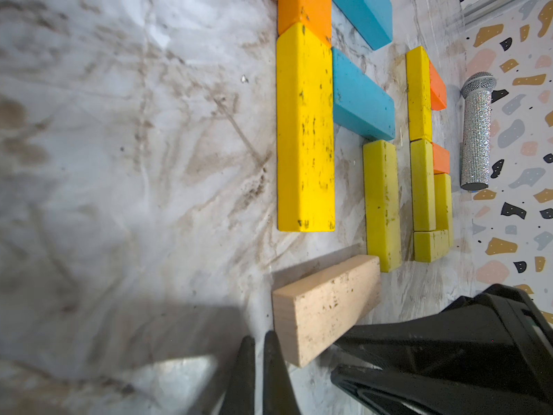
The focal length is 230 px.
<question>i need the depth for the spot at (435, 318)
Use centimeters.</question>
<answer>13.3 cm</answer>
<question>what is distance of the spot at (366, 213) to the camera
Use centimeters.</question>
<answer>18.4 cm</answer>
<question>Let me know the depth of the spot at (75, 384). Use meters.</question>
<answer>0.054 m</answer>
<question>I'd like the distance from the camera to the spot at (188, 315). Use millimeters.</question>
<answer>78 mm</answer>
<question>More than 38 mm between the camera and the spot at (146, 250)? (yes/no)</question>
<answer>yes</answer>
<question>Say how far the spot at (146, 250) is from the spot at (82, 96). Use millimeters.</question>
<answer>44 mm</answer>
